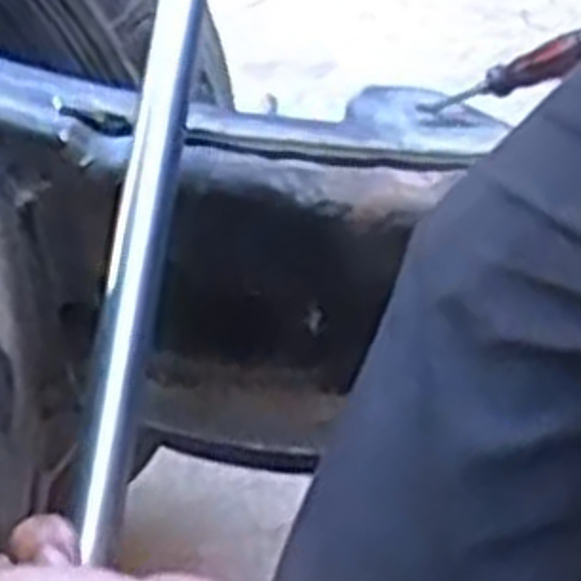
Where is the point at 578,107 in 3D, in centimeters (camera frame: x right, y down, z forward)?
(12.3, -7.8, 58.3)

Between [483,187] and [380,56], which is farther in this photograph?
[380,56]

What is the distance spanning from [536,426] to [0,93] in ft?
0.934

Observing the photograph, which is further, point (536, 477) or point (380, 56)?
point (380, 56)

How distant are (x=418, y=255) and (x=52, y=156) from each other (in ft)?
0.567

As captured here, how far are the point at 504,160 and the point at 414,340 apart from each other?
0.088 meters

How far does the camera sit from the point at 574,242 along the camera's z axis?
54.6 centimetres

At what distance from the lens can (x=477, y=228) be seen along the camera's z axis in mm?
584

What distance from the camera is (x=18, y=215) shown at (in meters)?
0.623

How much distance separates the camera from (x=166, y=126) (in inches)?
16.12

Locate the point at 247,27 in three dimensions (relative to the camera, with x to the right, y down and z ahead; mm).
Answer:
(-92, -565, 2927)

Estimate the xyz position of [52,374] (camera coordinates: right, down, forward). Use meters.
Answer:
(-0.118, 0.042, 0.675)

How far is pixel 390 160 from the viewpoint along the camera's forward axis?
27.34 inches

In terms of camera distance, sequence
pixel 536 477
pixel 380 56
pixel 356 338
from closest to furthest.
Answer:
pixel 536 477 → pixel 356 338 → pixel 380 56

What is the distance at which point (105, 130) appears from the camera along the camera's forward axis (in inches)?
25.04

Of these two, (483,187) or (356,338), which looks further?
(356,338)

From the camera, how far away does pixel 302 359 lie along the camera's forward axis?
800 millimetres

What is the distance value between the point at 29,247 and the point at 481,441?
0.228m

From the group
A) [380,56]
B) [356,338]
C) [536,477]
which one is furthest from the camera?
[380,56]

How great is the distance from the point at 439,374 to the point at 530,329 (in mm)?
42

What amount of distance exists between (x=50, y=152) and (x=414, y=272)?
0.174 metres

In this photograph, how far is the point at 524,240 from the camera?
55.9 centimetres

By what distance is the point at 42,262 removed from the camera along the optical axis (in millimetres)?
643
